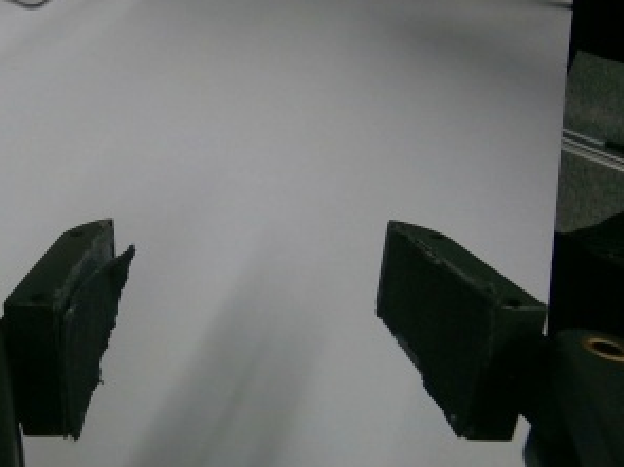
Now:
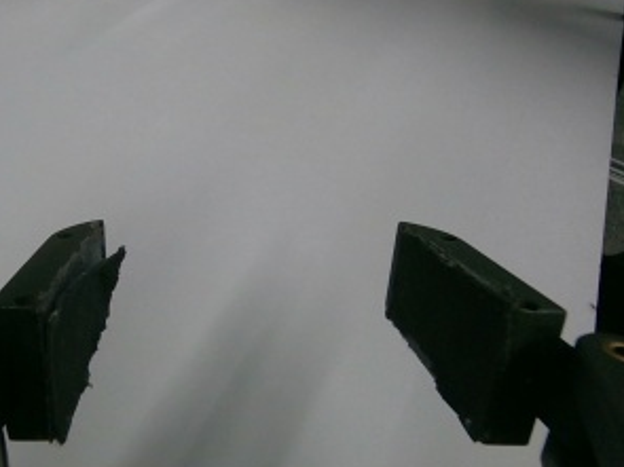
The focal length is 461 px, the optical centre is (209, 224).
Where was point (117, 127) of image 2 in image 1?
[66, 150]
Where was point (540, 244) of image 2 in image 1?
[495, 243]
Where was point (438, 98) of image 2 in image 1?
[393, 98]
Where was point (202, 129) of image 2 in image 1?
[153, 147]
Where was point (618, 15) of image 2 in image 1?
[566, 5]
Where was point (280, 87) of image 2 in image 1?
[232, 97]
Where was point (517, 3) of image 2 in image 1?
out of view
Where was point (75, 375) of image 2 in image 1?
on the gripper
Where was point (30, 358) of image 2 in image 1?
on the gripper
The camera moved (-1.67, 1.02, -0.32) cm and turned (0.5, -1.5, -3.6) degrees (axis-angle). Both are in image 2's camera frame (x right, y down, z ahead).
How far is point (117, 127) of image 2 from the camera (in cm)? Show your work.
In image 1: (66, 150)
Lens distortion: small
Without the rotation = (66, 150) rotated by (-0.5, 1.5, 3.6) degrees = (84, 146)
Disparity in x = 84 - 117 = -33 px
Pixels from centre = 84 - 209 = -125 px
Depth = (focal length · move right - pixels from centre · move ahead) / disparity = (461 · (-1.67) - (-125) · (-0.32)) / (-33) = (-769.87 - 40) / (-33) = -809.87 / (-33) = 24.5 cm
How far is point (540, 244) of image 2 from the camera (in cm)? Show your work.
In image 1: (495, 243)
Lens distortion: small
Without the rotation = (495, 243) rotated by (-0.5, 1.5, 3.6) degrees = (510, 266)
Disparity in x = 510 - 540 = -30 px
Pixels from centre = 510 - 209 = 301 px
Depth = (focal length · move right - pixels from centre · move ahead) / disparity = (461 · (-1.67) - 301 · (-0.32)) / (-30) = (-769.87 - (-96.32)) / (-30) = -673.55 / (-30) = 22.5 cm
